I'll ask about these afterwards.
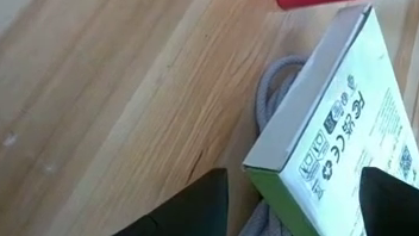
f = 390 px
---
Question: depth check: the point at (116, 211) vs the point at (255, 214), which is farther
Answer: The point at (255, 214).

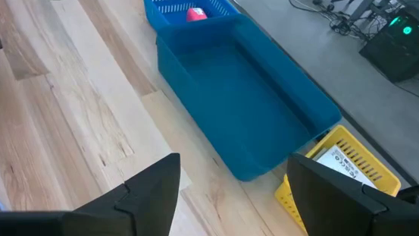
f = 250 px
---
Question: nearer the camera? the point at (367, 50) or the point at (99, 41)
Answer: The point at (99, 41).

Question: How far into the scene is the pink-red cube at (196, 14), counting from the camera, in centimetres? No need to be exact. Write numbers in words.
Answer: Forty-six centimetres.

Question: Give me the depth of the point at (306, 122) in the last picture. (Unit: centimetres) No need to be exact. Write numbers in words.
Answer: Forty-one centimetres.

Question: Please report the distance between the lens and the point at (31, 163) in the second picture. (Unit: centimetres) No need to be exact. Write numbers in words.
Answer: Twenty-seven centimetres.

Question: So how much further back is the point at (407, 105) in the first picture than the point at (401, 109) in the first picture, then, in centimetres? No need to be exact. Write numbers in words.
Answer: Fifteen centimetres.

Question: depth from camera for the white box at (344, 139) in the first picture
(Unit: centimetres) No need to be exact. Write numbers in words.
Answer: Thirteen centimetres.

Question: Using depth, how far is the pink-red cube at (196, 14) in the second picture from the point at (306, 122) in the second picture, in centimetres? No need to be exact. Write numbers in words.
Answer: Twenty-eight centimetres.

